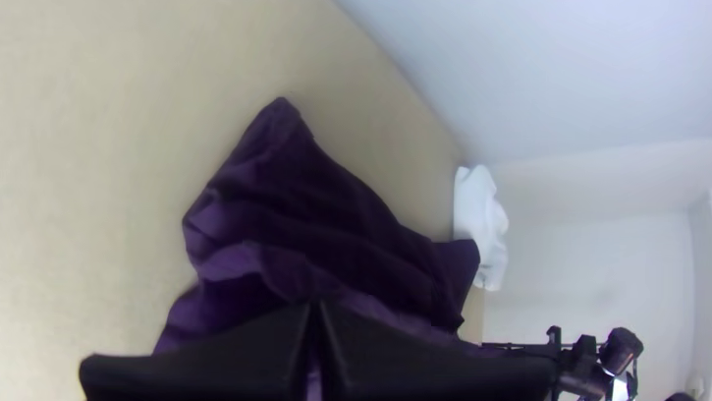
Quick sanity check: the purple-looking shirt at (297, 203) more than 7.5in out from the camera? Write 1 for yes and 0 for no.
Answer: 1
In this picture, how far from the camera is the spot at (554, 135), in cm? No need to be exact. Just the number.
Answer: 98
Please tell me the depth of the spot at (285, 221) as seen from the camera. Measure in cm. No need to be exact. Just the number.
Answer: 25
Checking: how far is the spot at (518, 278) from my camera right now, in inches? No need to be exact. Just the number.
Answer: 74
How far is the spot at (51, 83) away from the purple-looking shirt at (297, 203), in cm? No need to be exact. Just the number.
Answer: 20
